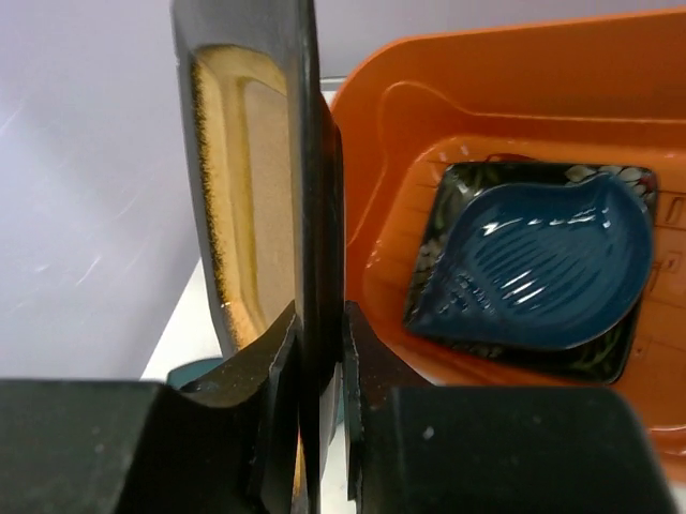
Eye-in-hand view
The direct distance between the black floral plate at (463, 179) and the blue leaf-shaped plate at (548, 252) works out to 11.7 centimeters.
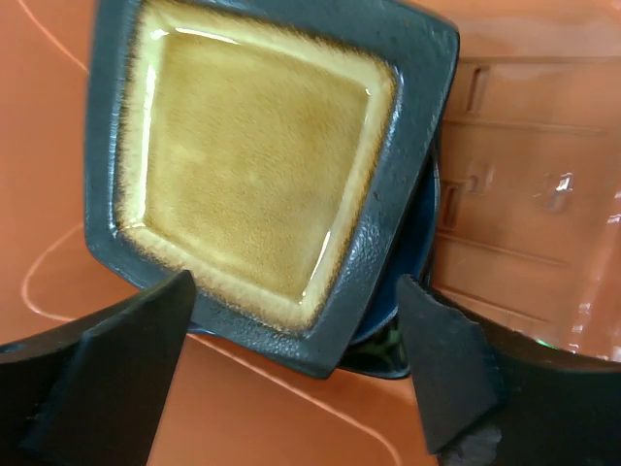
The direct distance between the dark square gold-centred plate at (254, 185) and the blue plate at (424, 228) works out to 9.8 centimeters.
